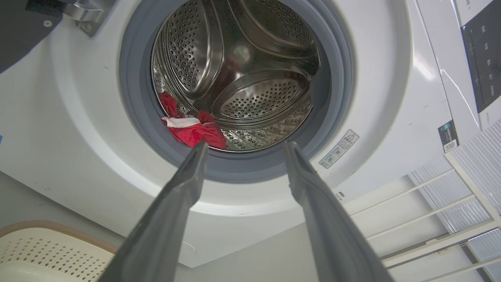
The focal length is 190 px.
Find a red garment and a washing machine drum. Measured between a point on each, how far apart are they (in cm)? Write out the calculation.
Red garment: pixel (202, 130), depth ≈ 40.4 cm
Washing machine drum: pixel (247, 58), depth ≈ 61.5 cm
Gap across the image ≈ 25.5 cm
Depth gap = 61.5 - 40.4 = 21.1 cm
Distance = √(gap across the image² + depth gap²) = √(25.5² + 21.1²) = 33.1 cm
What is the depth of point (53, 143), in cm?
31.5
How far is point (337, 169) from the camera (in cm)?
36.1
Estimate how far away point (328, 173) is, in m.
0.371
